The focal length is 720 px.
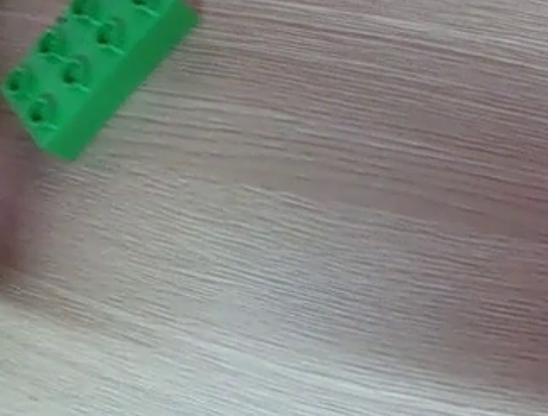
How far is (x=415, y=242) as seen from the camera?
0.195 metres

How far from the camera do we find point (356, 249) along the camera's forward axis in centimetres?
19.9

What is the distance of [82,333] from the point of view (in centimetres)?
22.2

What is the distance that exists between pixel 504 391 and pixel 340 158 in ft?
0.263

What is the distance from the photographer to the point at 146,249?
219mm

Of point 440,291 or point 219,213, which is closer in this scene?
point 440,291

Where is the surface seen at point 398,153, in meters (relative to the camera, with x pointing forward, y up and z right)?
(0.200, 0.015, 0.035)

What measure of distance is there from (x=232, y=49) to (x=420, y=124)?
6.4 cm

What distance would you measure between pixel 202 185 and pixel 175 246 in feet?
0.066

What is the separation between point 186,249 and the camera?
0.705 feet

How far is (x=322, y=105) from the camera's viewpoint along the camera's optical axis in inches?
8.21

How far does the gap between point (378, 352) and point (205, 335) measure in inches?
2.02

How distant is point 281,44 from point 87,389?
125mm

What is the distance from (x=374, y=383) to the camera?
192mm

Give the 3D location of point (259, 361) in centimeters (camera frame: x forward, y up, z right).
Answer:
(20.3, -4.4, -0.5)

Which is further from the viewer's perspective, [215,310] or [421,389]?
[215,310]

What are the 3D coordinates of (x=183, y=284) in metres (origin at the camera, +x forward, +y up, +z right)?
(0.214, -0.023, -0.027)

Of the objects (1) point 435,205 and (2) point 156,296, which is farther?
(2) point 156,296

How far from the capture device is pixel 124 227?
223mm

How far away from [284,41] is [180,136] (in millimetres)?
44

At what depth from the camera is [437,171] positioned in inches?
7.70
